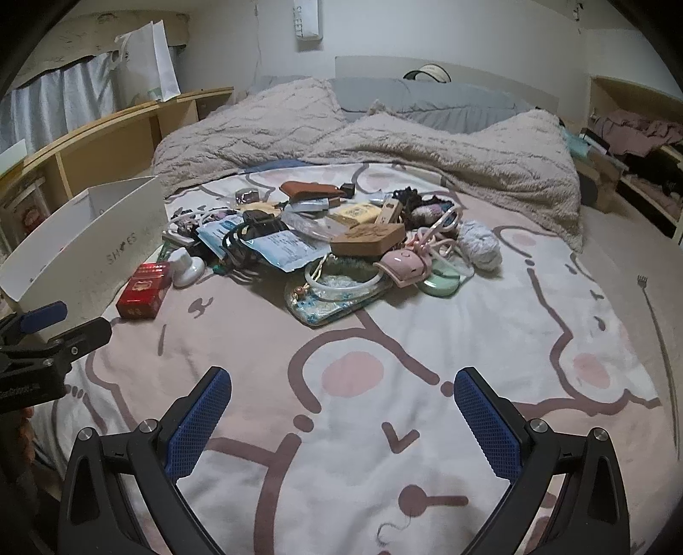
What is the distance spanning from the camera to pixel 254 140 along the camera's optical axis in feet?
2.08

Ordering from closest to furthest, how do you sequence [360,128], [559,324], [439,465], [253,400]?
[439,465] < [253,400] < [559,324] < [360,128]

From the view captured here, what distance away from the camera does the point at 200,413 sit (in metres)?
0.08

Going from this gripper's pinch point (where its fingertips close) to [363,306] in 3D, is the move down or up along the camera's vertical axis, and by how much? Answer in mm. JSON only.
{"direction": "up", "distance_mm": 24}

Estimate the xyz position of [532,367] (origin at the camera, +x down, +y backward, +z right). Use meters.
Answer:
(0.063, -0.178, 0.162)

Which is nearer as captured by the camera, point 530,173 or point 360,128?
point 530,173

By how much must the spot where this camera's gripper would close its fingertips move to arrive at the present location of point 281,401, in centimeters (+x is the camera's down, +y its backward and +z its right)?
(4.1, -4.8, -4.7)

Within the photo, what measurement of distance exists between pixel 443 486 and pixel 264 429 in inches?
4.88

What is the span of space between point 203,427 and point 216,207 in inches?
19.08

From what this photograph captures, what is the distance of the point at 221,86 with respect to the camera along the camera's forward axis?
995mm

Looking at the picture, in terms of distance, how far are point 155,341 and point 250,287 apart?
12.4cm

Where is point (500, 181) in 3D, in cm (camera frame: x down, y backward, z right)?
(-21.5, -40.7, 30.1)

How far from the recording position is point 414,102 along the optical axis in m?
0.73

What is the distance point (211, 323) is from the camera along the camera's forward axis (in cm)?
24.2

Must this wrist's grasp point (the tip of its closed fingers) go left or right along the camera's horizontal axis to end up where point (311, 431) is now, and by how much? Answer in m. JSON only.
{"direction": "left", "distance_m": 0.023}

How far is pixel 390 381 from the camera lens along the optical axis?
0.619 ft

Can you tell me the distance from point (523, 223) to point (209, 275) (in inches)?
19.81

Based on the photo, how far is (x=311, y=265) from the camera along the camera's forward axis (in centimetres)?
28.0

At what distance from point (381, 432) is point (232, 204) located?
0.47 m

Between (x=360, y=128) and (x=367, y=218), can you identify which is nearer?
(x=367, y=218)

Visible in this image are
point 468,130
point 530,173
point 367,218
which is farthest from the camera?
point 468,130

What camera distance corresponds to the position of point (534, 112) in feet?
1.44

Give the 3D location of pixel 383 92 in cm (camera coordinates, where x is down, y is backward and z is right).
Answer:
(-72.6, -74.3, 14.2)

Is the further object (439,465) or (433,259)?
(433,259)

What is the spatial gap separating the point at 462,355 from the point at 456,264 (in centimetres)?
13.2

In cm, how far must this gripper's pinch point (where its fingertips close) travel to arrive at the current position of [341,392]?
6.6

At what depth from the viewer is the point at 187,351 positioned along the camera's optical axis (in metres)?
0.21
